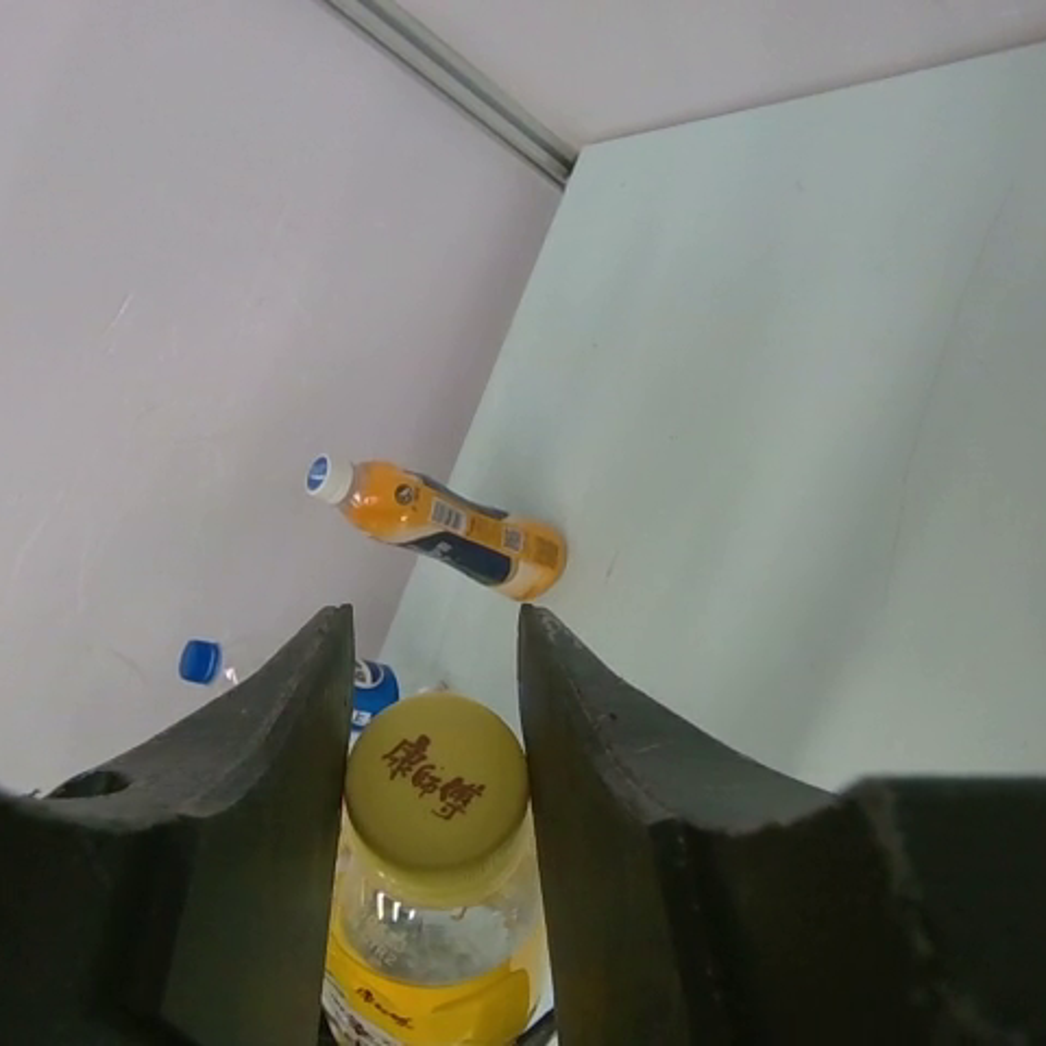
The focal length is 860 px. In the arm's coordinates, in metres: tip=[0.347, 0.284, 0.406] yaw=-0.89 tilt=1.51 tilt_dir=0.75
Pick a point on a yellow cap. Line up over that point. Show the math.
Yellow cap: pixel (439, 772)
Spot straight below the gripper: right of the picture
Gap right in the picture ~ 0.008 m (measured in the arm's xy plane; from this camera angle, the point appears left of the landing spot)
Gap up in the picture ~ -0.030 m
Picture right, in the arm's axes = (cos(yaw), sin(yaw)) = (cos(-0.89), sin(-0.89)) = (0.629, -0.777)
Picture up, in the arm's axes = (-sin(yaw), cos(yaw)) = (0.777, 0.629)
Move = gap right * picture right + gap up * picture up = 0.008 * (0.629, -0.777) + (-0.030) * (0.777, 0.629) = (-0.018, -0.025) m
New position = tip + move = (0.347, 0.284) + (-0.018, -0.025) = (0.329, 0.259) m
Distance to move = sqrt((-0.018)**2 + (-0.025)**2) = 0.031 m
Lined up already (within 0.02 m)? 0.031 >= 0.02, so no
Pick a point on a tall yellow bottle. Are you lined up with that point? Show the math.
Tall yellow bottle: pixel (439, 946)
Spot straight below the gripper: right of the picture
Gap right in the picture ~ -0.021 m
Gap up in the picture ~ -0.047 m
Picture right, in the arm's axes = (cos(yaw), sin(yaw)) = (cos(-0.89), sin(-0.89)) = (0.629, -0.777)
Picture up, in the arm's axes = (-sin(yaw), cos(yaw)) = (0.777, 0.629)
Move = gap right * picture right + gap up * picture up = -0.021 * (0.629, -0.777) + (-0.047) * (0.777, 0.629) = (-0.050, -0.013) m
New position = tip + move = (0.347, 0.284) + (-0.050, -0.013) = (0.297, 0.271) m
Distance to move = sqrt((-0.050)**2 + (-0.013)**2) = 0.052 m
Lined up (within 0.02 m)? 0.052 >= 0.02, so no
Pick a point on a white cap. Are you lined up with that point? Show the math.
White cap: pixel (332, 478)
Spot straight below the gripper: right of the picture
Gap right in the picture ~ -0.290 m
Gap up in the picture ~ 0.277 m
Picture right, in the arm's axes = (cos(yaw), sin(yaw)) = (cos(-0.89), sin(-0.89)) = (0.629, -0.777)
Picture up, in the arm's axes = (-sin(yaw), cos(yaw)) = (0.777, 0.629)
Move = gap right * picture right + gap up * picture up = -0.290 * (0.629, -0.777) + 0.277 * (0.777, 0.629) = (0.033, 0.400) m
New position = tip + move = (0.347, 0.284) + (0.033, 0.400) = (0.380, 0.684) m
Distance to move = sqrt(0.033**2 + 0.400**2) = 0.401 m
Lined up (within 0.02 m)? 0.401 >= 0.02, so no
